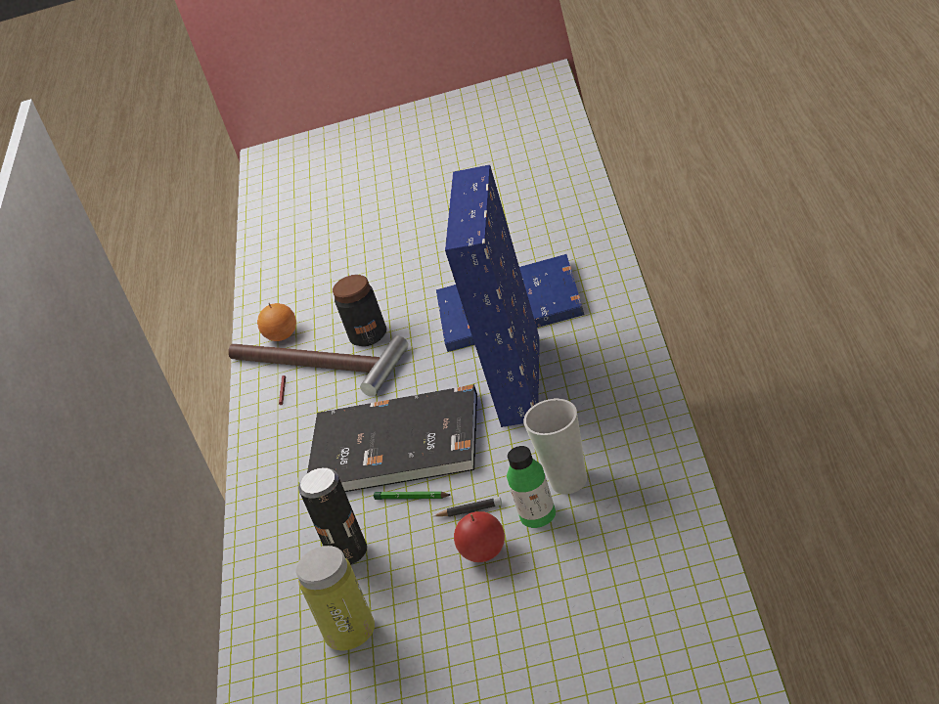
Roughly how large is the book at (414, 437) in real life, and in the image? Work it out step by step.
Physical size ≈ 23.9 cm
Endpoints: (310, 455), (475, 427)
Apparent size = √((475 − 310)² + (455 − 427)²) = 167 px
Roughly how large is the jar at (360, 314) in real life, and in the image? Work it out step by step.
Physical size ≈ 11.0 cm
Endpoints: (347, 277), (371, 344)
Apparent size = √((371 − 347)² + (344 − 277)²) = 71 px
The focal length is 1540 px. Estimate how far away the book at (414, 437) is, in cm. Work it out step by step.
Depth = focal length × physical size / apparent size = 1540 × 23.9 / 167 = 220.4 cm
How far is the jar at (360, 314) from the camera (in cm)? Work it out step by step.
Depth = focal length × physical size / apparent size = 1540 × 11.0 / 71 = 238.6 cm
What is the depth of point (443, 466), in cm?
208.3
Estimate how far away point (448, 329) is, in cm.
232.4
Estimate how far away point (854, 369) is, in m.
3.443
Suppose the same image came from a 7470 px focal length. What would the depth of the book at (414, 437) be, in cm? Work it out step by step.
Depth = focal length × physical size / apparent size = 7470 × 23.9 / 167 = 1069.1 cm
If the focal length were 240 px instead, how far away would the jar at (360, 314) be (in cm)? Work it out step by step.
Depth = focal length × physical size / apparent size = 240 × 11.0 / 71 = 37.2 cm
